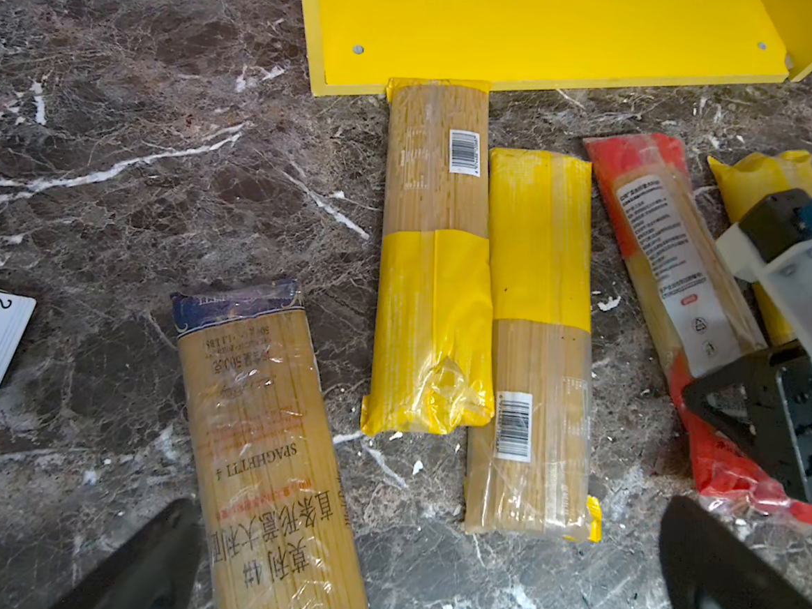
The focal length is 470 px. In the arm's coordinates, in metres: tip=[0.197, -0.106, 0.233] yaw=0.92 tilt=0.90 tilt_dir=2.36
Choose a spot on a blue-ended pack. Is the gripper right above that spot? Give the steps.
Blue-ended pack: pixel (271, 430)
Spot straight below the gripper: (368, 494)
Error right in the picture ≈ -0.059 m
Error up in the picture ≈ 0.033 m
Picture right, in the arm's axes = (cos(yaw), sin(yaw)) = (cos(0.92), sin(0.92)) = (0.606, 0.796)
Picture up, in the arm's axes = (-sin(yaw), cos(yaw)) = (-0.796, 0.606)
Move = error right × picture right + error up × picture up = -0.059 × (0.606, 0.796) + 0.033 × (-0.796, 0.606) = (-0.062, -0.027) m
New position = tip + move = (0.197, -0.106) + (-0.062, -0.027) = (0.135, -0.133) m
Length of the move = √((-0.062)² + (-0.027)²) = 0.068 m
Lined up (within 0.02 m)? 0.068 ≥ 0.02, so no
